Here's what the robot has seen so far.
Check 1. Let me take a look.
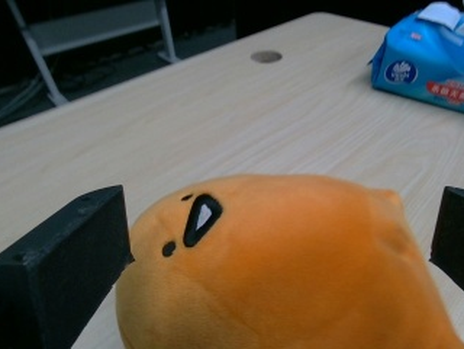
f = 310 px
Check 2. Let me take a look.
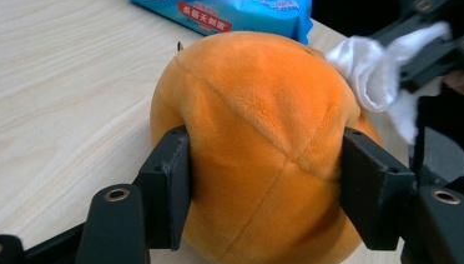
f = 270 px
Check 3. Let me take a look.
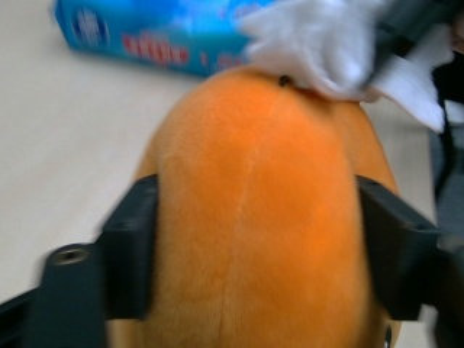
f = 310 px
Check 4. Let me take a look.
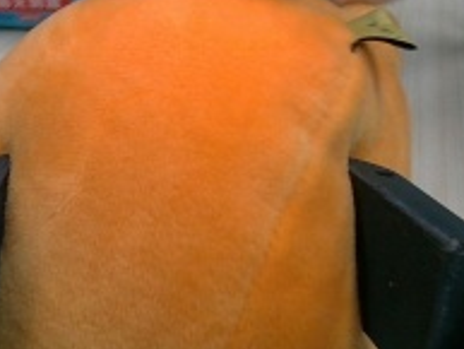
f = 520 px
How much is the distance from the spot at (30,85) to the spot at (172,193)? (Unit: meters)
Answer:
Estimated: 0.033 m.
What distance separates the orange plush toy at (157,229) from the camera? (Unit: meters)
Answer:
Depth: 0.072 m.
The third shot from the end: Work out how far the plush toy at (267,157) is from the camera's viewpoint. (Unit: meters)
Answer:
Around 0.081 m.
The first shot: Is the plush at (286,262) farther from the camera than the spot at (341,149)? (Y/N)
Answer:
N
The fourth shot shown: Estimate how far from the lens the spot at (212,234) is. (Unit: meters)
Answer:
The spot at (212,234) sits about 0.073 m away.
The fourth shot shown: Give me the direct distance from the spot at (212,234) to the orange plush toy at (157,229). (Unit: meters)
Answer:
About 0.008 m.
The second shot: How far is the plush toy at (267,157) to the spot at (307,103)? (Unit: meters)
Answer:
0.021 m or so.
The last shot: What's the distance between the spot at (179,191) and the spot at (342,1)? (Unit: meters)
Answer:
Roughly 0.072 m.
